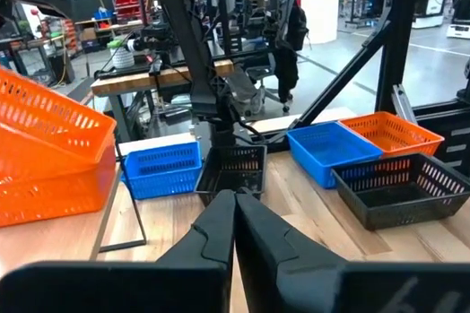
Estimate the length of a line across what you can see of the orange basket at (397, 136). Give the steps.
Actual span ≈ 16.4 cm
Edge pixels: (349, 118), (432, 155)
Span in the image = √((432 − 349)² + (155 − 118)²) = 91 px
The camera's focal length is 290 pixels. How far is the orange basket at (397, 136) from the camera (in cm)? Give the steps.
Depth = focal length × actual span ÷ span in the image = 290 × 16.4 ÷ 91 = 52.3 cm
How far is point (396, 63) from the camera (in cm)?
57.0
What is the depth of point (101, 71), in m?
1.747
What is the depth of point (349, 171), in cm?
47.1
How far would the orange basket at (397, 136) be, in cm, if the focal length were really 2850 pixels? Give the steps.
Depth = focal length × actual span ÷ span in the image = 2850 × 16.4 ÷ 91 = 513.6 cm
